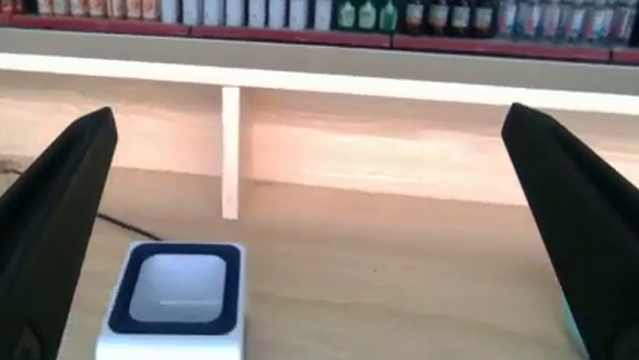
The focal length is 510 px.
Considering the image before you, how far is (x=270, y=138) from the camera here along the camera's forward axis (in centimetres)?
64.3

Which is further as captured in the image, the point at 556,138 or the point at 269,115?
the point at 269,115

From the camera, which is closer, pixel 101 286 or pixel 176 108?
pixel 101 286

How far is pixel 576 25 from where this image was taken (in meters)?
1.805

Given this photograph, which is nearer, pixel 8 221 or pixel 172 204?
pixel 8 221

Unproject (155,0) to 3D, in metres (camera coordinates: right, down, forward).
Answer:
(-0.681, -0.740, 1.980)

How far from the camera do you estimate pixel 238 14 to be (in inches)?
77.83

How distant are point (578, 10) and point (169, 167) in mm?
1670

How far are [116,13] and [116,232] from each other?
1763 millimetres

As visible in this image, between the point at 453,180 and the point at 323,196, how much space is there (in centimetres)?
17.4

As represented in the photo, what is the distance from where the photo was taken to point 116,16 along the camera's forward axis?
200.8 cm

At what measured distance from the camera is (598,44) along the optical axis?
180.8 cm

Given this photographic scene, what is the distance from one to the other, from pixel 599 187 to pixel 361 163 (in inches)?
21.67

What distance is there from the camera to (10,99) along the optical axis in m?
0.644

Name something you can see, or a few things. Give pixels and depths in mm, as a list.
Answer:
- scanner (175, 328): 279 mm

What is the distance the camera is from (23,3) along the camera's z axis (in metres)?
2.037

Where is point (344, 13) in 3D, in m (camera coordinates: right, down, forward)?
(0.096, -0.649, 1.931)

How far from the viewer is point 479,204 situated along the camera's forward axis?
620 millimetres
